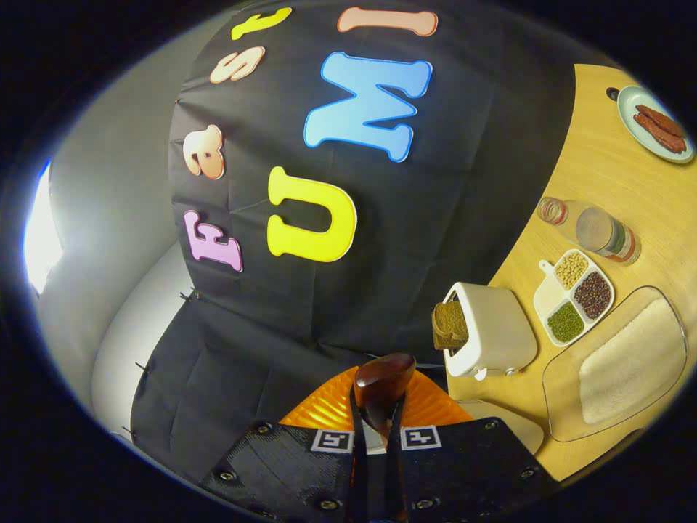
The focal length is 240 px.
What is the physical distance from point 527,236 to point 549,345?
12.35 inches

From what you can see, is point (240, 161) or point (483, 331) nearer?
point (483, 331)

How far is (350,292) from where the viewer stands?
2.729ft

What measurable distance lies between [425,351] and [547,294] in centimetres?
67.6

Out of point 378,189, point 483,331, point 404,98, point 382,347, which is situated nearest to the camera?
point 483,331

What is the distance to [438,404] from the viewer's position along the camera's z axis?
8.3cm

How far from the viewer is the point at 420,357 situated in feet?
3.038

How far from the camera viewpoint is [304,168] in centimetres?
62.0

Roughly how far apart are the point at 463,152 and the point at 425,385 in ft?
1.869

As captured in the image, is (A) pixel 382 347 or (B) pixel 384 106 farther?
(A) pixel 382 347

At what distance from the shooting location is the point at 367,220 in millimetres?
665

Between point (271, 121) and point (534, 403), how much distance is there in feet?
3.399

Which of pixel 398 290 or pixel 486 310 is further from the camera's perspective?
pixel 398 290

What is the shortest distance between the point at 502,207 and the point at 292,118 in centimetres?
64.2

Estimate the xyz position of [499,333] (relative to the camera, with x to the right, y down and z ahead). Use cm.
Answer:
(27.7, 15.4, 34.9)

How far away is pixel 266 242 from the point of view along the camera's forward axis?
31.77 inches

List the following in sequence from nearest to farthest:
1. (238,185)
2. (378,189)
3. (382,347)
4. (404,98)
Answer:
(404,98)
(378,189)
(238,185)
(382,347)

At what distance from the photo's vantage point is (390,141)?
50.4 cm

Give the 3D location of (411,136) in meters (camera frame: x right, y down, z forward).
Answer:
(0.143, -0.347, 0.480)

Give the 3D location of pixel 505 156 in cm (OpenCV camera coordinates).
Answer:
(37.4, -29.8, 42.0)

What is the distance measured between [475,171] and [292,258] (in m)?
0.655

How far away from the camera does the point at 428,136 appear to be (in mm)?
466

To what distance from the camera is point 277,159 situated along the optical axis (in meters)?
0.620
